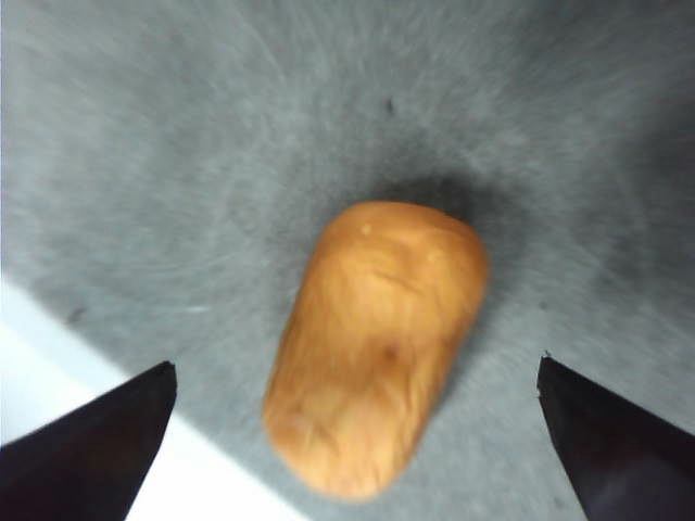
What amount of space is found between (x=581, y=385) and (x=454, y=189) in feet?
0.224

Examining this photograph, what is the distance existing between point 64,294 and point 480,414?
0.157 m

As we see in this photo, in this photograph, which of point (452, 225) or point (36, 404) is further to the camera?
point (36, 404)

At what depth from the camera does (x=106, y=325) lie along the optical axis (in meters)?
0.183

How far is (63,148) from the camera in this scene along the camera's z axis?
6.63 inches

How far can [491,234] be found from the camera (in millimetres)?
151

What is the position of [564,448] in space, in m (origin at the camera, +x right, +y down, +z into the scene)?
(0.046, 0.042, 0.109)

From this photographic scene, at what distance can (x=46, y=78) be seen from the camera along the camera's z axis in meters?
0.164

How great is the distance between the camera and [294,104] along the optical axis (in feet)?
0.497

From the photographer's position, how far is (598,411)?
0.095m

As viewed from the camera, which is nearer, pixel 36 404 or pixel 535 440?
pixel 535 440

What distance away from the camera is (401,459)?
0.120 m

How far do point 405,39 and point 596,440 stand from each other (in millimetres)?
114

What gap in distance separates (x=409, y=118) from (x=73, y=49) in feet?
0.367

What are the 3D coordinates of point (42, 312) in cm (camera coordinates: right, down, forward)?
(-11.9, 2.0, 18.7)

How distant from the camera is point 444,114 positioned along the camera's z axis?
145 millimetres

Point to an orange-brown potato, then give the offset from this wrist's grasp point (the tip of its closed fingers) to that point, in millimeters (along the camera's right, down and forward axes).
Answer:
(375, 342), offset (3, -10, -9)

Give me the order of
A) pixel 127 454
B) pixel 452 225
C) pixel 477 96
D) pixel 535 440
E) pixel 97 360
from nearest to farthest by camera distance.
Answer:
pixel 127 454 < pixel 452 225 < pixel 477 96 < pixel 535 440 < pixel 97 360
